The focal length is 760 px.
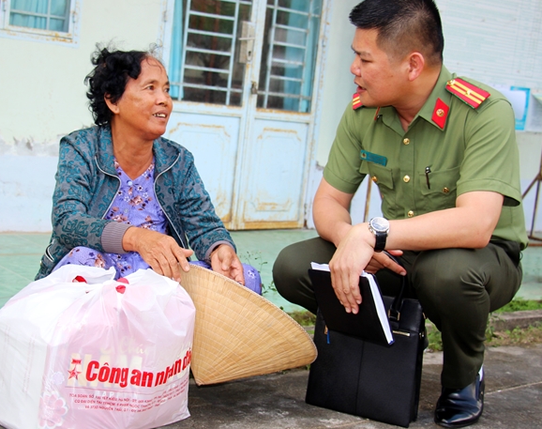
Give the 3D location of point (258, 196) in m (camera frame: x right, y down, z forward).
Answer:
(-0.10, -0.14, 5.74)

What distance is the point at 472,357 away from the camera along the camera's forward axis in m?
2.62

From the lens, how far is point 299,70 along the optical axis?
5.89 metres

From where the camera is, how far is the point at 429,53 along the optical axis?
8.73 feet

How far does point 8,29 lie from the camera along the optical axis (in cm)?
460

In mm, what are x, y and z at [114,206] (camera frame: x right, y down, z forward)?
(-574, -31, 2787)

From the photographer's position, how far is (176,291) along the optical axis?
2.35 m

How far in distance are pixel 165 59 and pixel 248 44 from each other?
67cm

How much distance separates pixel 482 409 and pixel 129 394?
1.29 meters

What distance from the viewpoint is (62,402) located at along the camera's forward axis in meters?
2.13

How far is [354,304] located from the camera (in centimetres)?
244

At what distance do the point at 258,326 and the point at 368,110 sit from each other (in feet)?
3.25

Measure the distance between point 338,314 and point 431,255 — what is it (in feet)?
1.23

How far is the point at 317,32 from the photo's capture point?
5841mm

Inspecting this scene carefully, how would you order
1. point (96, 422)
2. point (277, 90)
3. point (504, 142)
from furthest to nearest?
point (277, 90), point (504, 142), point (96, 422)

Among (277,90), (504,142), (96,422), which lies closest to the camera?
(96,422)

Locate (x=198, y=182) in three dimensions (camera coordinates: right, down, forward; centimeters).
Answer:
(-28, -12, 296)

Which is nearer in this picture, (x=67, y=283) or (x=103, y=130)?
(x=67, y=283)

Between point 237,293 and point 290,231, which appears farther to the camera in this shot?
point 290,231

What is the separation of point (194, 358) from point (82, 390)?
47cm

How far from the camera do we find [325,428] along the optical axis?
2531mm

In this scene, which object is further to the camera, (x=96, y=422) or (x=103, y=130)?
(x=103, y=130)

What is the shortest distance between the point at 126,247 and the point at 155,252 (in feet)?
0.43
